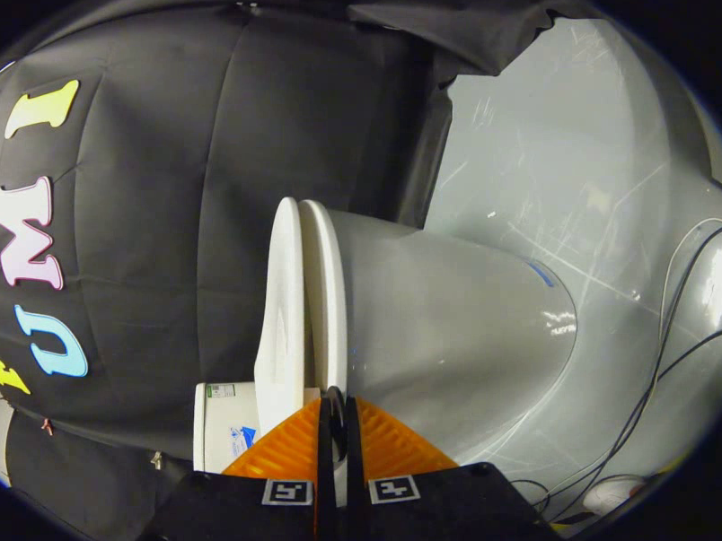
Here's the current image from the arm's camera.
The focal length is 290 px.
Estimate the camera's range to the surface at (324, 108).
58.4 cm

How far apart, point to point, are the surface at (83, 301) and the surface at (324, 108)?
87.2 cm

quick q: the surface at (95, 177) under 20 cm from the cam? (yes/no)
no

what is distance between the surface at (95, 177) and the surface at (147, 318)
45.9 cm

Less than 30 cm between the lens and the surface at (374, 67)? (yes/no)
no

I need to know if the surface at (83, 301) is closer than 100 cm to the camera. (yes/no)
yes

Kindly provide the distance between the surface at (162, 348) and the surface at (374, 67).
105.2 cm

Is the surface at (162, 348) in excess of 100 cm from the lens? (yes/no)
no

